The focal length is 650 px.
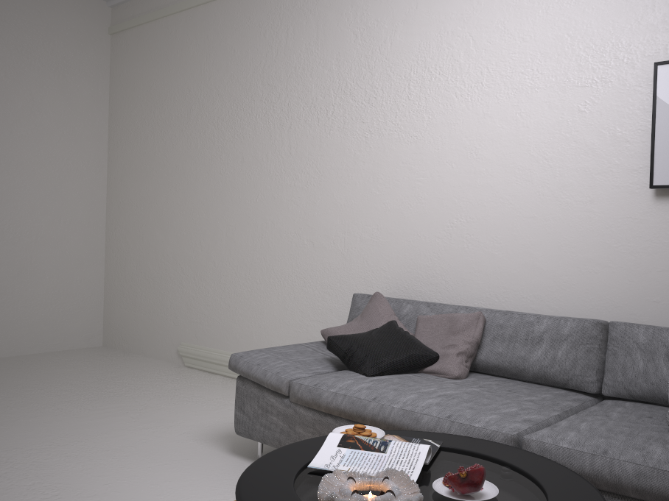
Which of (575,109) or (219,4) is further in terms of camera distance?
(219,4)

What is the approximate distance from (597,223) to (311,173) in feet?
6.47

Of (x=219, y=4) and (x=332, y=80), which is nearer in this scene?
(x=332, y=80)

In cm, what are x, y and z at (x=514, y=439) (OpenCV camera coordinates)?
(62, 65, 222)

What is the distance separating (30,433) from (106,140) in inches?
133

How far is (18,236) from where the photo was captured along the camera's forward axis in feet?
18.4

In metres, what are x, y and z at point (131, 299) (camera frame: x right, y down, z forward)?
(-1.81, 0.44, 5.89)

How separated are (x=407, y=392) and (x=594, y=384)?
0.84 metres

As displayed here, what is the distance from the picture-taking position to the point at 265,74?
474 centimetres

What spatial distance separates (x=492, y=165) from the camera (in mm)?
3532

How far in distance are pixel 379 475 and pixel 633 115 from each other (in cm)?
224

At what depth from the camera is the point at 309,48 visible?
4.45 m

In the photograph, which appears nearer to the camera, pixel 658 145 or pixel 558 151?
pixel 658 145

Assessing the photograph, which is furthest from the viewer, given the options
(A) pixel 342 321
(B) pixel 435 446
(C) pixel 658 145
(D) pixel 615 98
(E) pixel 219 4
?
(E) pixel 219 4

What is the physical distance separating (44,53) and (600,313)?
5008mm

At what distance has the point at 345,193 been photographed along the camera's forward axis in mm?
4229

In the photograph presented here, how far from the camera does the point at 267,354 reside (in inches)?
126

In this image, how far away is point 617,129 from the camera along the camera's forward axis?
10.1ft

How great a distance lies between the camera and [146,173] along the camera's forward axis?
5742mm

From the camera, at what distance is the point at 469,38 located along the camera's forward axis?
11.9 ft

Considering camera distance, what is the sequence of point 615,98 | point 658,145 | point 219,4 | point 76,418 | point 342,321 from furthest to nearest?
point 219,4 > point 342,321 > point 76,418 > point 615,98 > point 658,145

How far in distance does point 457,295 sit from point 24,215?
12.8ft

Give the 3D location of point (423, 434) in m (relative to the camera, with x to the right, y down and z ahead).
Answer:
(0.29, 0.60, 2.13)
